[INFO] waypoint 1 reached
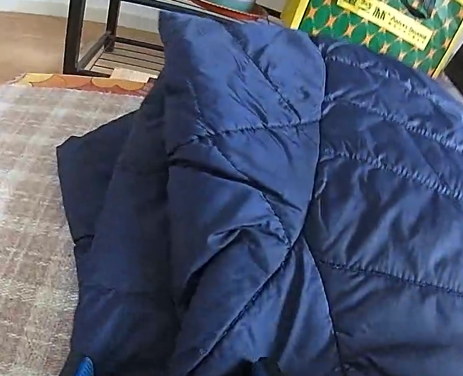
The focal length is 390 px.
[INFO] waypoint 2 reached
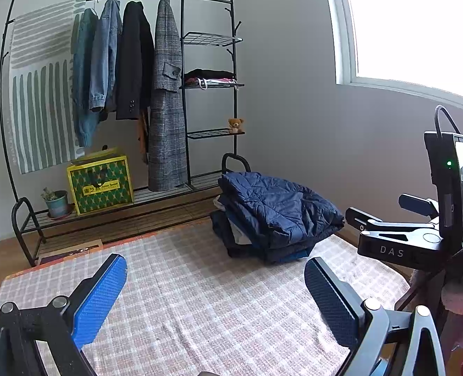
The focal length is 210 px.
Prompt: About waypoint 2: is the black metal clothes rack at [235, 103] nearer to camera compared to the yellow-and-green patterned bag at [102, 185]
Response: no

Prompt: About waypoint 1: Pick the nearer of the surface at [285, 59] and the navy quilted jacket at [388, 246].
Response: The navy quilted jacket at [388, 246] is nearer.

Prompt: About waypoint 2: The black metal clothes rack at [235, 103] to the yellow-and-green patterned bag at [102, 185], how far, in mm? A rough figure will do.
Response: I'd say 973 millimetres.

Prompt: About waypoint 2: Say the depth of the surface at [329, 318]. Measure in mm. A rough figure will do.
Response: About 81 millimetres.

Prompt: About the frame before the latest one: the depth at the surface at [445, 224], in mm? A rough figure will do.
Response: Approximately 177 millimetres.

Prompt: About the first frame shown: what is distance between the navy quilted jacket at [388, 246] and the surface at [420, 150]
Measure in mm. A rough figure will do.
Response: 80 millimetres

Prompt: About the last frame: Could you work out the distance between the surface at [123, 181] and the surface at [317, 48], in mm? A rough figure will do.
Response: About 1410 millimetres.

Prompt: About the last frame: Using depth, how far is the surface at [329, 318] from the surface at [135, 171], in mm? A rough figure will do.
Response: Somewhere around 1493 millimetres.

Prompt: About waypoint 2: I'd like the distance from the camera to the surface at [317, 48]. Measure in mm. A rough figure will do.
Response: Its depth is about 1077 millimetres.

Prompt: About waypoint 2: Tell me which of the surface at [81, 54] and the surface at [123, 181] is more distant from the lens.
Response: the surface at [123, 181]

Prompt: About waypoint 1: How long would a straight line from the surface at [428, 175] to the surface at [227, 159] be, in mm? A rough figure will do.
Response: Close to 116 millimetres.

